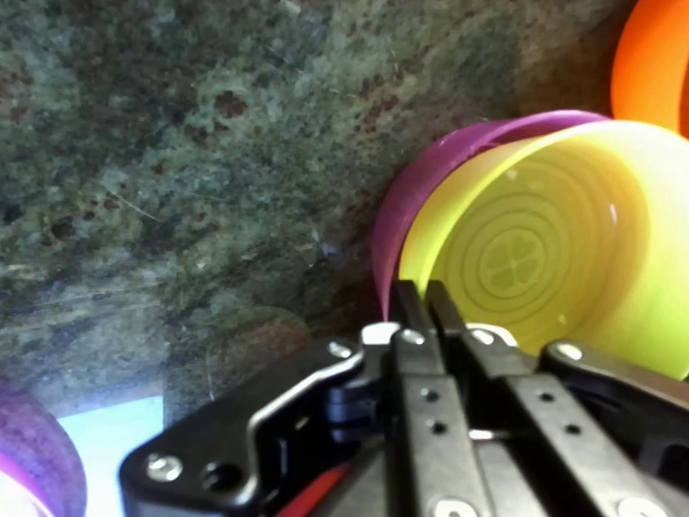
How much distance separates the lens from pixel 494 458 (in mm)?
91

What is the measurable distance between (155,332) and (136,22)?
0.117 meters

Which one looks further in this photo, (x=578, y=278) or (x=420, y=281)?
(x=578, y=278)

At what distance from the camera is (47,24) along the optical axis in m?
0.161

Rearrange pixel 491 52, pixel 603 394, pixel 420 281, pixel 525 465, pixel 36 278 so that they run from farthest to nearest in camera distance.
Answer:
pixel 491 52 → pixel 36 278 → pixel 420 281 → pixel 603 394 → pixel 525 465

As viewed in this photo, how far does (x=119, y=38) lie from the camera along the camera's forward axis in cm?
16.8

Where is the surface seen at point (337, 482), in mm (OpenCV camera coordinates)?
(-1, 37, 87)

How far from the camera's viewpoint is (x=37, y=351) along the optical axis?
0.201 metres

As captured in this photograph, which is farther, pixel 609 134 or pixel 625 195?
pixel 625 195

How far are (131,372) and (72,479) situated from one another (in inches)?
2.41

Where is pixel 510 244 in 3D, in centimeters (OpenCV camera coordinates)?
(6.6, -0.6, 21.4)

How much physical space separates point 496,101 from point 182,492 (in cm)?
19.4

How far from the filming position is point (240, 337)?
0.746 feet

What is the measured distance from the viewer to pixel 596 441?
8.7 cm

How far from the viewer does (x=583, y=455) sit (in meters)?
0.082

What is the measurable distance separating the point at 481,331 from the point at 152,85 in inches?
5.25

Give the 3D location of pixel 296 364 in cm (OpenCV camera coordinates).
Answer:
(-1.1, 2.3, 11.5)

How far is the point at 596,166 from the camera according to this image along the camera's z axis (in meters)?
0.199

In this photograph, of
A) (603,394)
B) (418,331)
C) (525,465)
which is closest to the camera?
(525,465)

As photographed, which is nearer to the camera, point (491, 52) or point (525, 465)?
point (525, 465)

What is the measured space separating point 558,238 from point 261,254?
12.1 centimetres

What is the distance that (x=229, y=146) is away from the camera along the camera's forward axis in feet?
0.634

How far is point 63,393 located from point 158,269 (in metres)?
0.067
